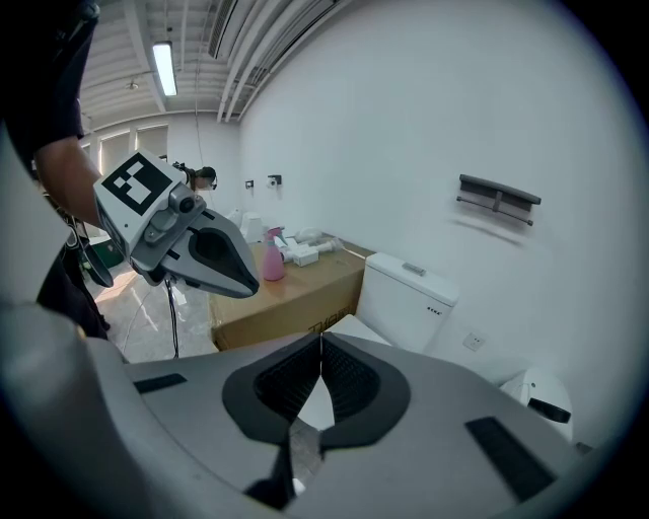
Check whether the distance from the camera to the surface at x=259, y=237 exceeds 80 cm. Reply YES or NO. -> YES
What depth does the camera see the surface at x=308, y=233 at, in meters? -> 0.978
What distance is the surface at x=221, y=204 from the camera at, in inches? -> 116.6
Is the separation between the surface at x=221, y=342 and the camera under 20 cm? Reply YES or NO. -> NO
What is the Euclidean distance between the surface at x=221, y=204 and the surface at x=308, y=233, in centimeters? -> 311.4
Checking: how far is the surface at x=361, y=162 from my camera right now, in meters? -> 0.778
